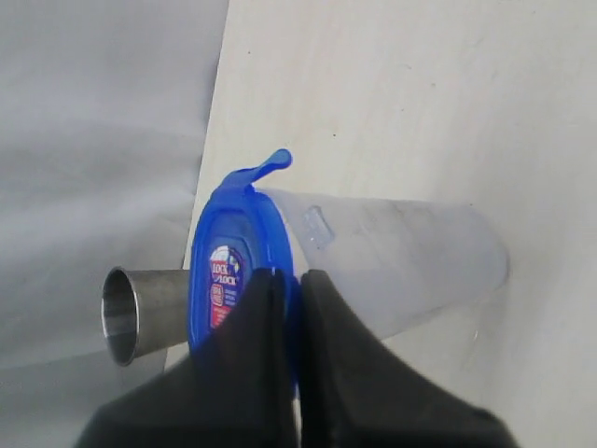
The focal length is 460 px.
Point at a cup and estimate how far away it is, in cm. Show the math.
Location: (140, 313)
Endpoints: (143, 356), (145, 270)
Size in the image = √((145 - 143)² + (356 - 270)²) = 86 px
Actual size ≈ 7.5 cm
Distance from the camera = focal length · actual size / size in the image = 460 · 7.5 / 86 = 40.1 cm
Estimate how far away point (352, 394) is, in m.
0.06
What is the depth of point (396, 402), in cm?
6.1
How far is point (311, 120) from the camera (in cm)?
41.1
